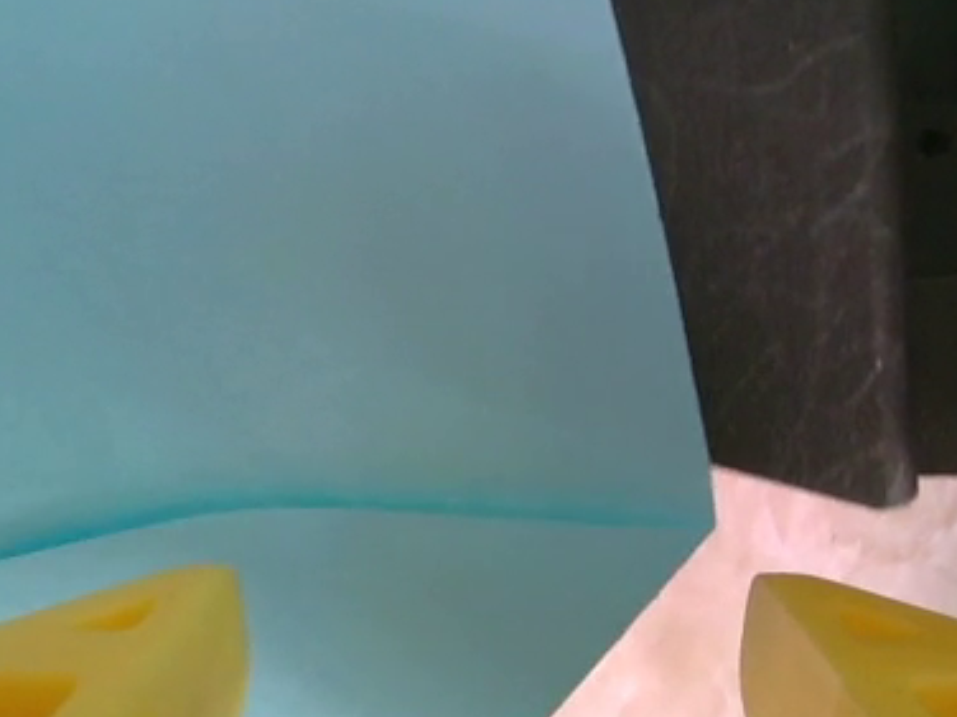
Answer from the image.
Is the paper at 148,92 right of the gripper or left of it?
left
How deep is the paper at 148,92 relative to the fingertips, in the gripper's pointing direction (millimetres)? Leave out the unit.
54
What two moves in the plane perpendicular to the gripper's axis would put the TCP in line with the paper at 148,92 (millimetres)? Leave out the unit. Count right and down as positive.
[-45, -34]
